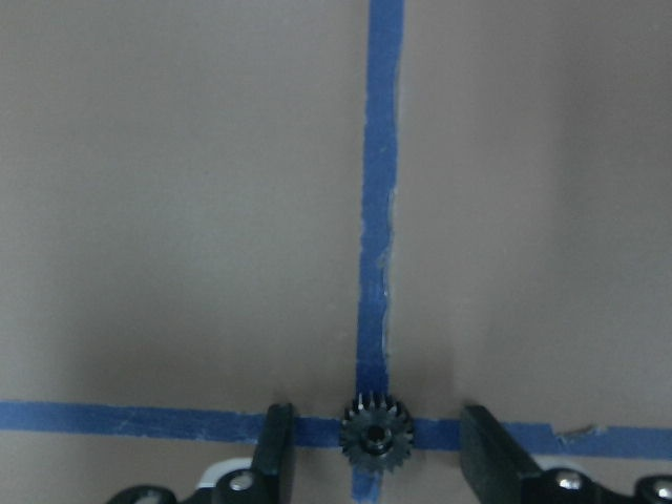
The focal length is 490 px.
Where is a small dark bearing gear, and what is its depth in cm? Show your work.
Position in the image: (376, 427)
Endpoints: (376, 394), (376, 471)
Size in the image = 471 - 394 = 77 px
Real size: about 2.2 cm
Distance = focal length * real size / size in the image = 490 * 2.2 / 77 = 14.0 cm
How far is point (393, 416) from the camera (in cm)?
14.3
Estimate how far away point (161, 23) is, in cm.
14.3
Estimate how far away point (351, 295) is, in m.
0.146
